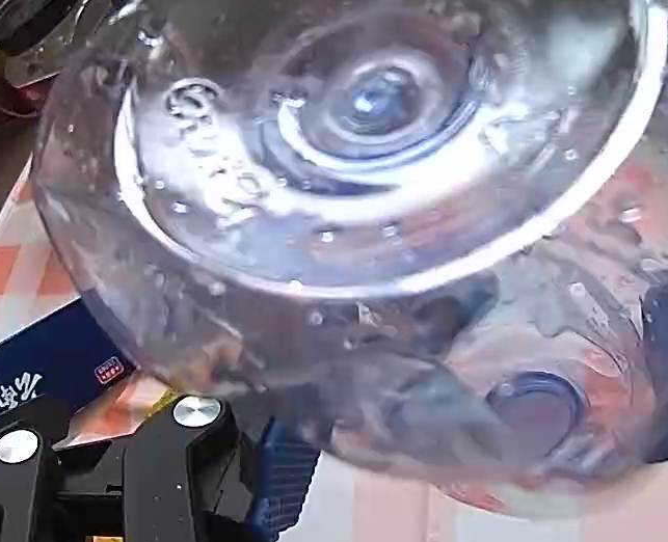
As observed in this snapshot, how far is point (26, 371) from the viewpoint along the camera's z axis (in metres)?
0.242

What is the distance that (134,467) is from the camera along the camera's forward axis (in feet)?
0.263

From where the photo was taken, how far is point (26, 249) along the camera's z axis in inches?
22.68

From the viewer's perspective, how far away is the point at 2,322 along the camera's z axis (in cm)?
53.5

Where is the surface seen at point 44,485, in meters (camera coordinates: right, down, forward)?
(-0.041, 0.031, 0.078)

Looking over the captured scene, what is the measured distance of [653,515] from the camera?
0.243 metres

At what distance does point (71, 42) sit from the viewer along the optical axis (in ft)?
1.558

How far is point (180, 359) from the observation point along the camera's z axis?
0.099 metres

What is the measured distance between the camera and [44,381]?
0.803ft

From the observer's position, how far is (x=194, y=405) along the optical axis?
0.093 m
